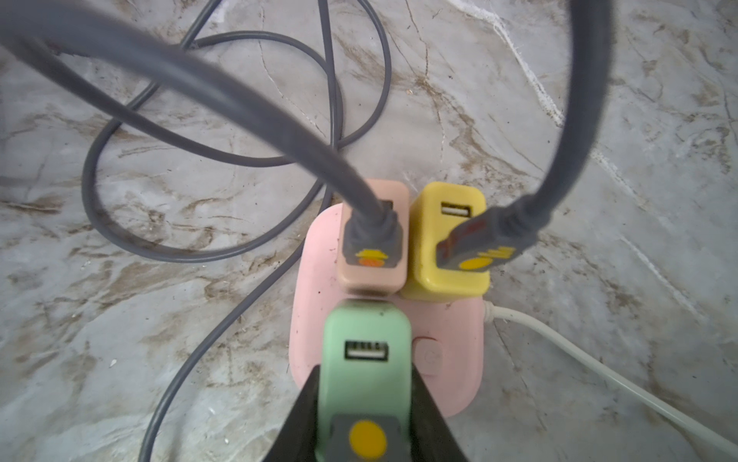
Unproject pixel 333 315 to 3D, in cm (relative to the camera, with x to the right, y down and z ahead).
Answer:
(-0.9, 2.3, 7.4)

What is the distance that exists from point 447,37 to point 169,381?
305mm

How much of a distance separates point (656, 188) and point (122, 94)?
40.3cm

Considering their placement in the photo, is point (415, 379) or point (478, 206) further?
point (478, 206)

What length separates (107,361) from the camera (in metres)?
0.143

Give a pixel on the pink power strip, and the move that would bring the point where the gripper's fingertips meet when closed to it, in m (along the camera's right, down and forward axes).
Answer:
[459, 380], offset (0.046, 0.017, 0.029)

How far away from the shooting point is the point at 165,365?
145 mm

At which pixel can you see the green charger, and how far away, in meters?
[367, 332], 0.073 meters

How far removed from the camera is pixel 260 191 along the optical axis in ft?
0.576

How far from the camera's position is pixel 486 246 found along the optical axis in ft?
0.224

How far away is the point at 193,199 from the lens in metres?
0.172

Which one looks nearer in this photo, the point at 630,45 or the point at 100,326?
the point at 100,326

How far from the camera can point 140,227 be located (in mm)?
165

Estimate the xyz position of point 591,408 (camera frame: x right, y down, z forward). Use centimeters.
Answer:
(13.3, 9.7, 15.1)

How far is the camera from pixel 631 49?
0.232 meters

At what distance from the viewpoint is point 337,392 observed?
0.069 meters

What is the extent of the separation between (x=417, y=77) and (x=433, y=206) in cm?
15.8

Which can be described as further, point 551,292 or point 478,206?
point 551,292

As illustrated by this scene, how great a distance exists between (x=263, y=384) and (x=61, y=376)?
0.108 m
